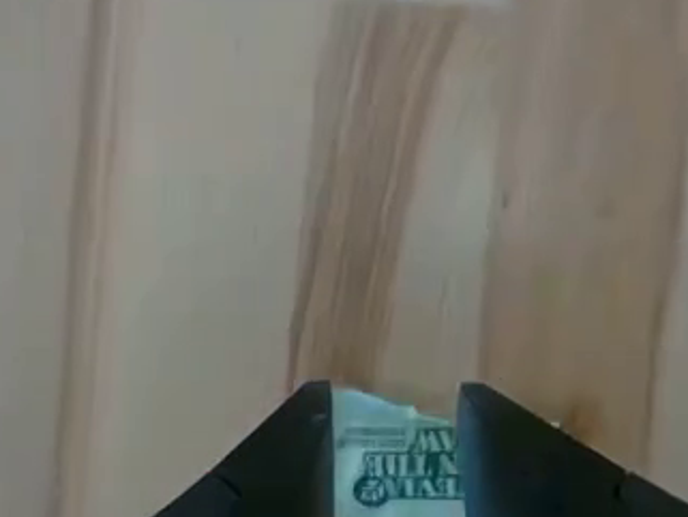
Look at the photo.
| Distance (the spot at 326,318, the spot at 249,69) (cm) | 6.2 |
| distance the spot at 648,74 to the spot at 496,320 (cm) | 6.6 |
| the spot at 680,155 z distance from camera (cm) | 15.9 |
